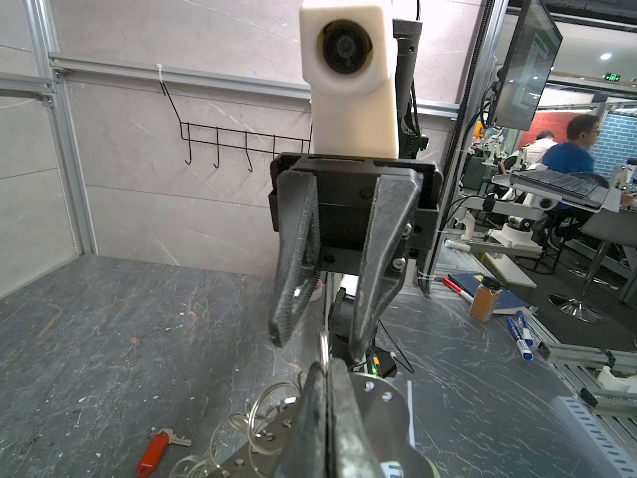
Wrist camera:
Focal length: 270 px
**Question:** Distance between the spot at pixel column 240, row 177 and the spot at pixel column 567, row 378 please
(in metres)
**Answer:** approx 0.883 m

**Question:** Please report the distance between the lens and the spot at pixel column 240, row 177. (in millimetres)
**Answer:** Its depth is about 750 mm.

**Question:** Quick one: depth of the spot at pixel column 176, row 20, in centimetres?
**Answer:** It's about 62.2 cm away.

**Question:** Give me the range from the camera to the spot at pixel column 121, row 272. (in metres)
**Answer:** The depth is 0.739 m.

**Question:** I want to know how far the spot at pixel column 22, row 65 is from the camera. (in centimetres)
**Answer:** 61.6 cm from the camera.

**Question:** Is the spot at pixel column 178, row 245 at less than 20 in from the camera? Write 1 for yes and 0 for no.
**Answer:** 0

